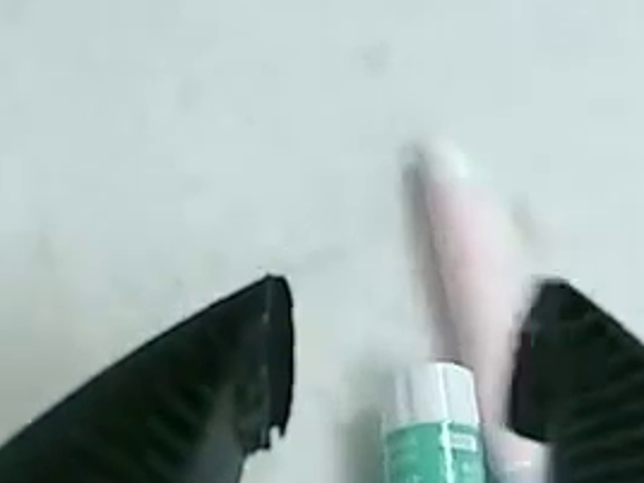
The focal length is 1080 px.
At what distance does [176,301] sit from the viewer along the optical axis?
300mm

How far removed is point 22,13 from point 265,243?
0.379ft

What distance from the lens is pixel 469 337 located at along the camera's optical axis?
0.952ft

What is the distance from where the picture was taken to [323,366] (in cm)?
29.2

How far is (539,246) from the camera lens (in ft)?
1.014

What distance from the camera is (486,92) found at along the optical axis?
1.095 ft

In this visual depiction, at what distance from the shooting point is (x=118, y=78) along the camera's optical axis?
1.101 feet

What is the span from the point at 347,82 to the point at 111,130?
7.3cm

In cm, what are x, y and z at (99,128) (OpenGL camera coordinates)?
(-6.7, 3.4, -32.7)

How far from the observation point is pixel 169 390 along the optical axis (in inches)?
4.64

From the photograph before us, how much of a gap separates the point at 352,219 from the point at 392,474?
7.7 centimetres

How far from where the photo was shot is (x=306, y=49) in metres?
0.341

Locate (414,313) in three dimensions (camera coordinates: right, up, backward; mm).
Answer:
(25, -20, -298)

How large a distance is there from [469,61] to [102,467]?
0.840ft

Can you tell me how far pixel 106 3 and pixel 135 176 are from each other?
0.067m

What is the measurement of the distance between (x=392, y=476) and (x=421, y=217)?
0.258ft

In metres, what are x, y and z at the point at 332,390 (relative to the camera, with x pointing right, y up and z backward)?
(0.003, -0.039, -0.288)

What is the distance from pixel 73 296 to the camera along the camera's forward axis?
0.300 m
